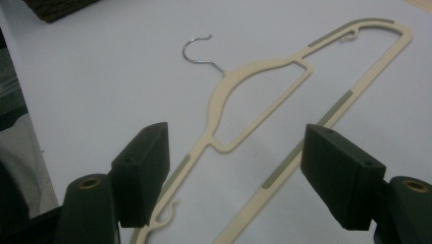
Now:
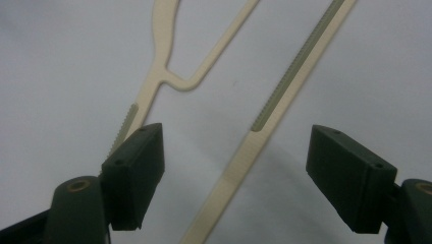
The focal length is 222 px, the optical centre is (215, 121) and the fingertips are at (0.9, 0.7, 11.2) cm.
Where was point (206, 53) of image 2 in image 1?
[240, 132]
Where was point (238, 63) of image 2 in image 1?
[260, 142]
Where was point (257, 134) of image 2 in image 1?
[266, 190]
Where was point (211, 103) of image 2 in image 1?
[238, 164]
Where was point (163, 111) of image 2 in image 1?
[206, 164]
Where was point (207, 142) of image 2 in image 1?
[230, 190]
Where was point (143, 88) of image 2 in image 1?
[195, 146]
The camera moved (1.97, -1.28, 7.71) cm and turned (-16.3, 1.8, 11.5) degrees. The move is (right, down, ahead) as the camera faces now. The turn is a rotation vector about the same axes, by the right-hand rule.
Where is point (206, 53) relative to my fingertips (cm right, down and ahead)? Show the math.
Match in image 1: (240, 132)
Lens distortion: small
Without the rotation = (240, 132) rotated by (16.3, -1.8, -11.5) degrees = (229, 64)
Disparity in x = 229 − 206 = 23 px
Pixels from centre = 229 − 215 = 14 px
Depth = (focal length × move right − pixels from centre × move ahead) / disparity = (222 × 1.97 − 14 × 7.71) / 23 = (437.34 − 107.94) / 23 = 329.4 / 23 = 14.3 cm
Right of the camera = (x − centre x) × depth / focal length = (206 − 215) × 14.3 / 222 = -0.6 cm
Down from the camera = (y − centre y) × depth / focal length = (53 − 121) × 14.3 / 222 = -4.4 cm
Offset = (right, down, depth) − fingertips = (-0.6, -4.4, 14.3) − (0.9, 0.7, 11.2) = (-1.5, -5.1, 3.1) cm
Between the fingers? no
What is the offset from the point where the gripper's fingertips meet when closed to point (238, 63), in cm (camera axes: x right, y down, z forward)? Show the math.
Match in image 1: (260, 142)
Lens distortion: small
Without the rotation = (260, 142) rotated by (16.3, -1.8, -11.5) degrees = (250, 70)
Disparity in x = 250 − 238 = 12 px
Pixels from centre = 250 − 215 = 35 px
Depth = (focal length × move right − pixels from centre × move ahead) / disparity = (222 × 1.97 − 35 × 7.71) / 12 = (437.34 − 269.85) / 12 = 167.49 / 12 = 14.0 cm
Right of the camera = (x − centre x) × depth / focal length = (238 − 215) × 14.0 / 222 = 1.5 cm
Down from the camera = (y − centre y) × depth / focal length = (63 − 121) × 14.0 / 222 = -3.7 cm
Offset = (right, down, depth) − fingertips = (1.5, -3.7, 14.0) − (0.9, 0.7, 11.2) = (0.6, -4.4, 2.8) cm
Between the fingers? no
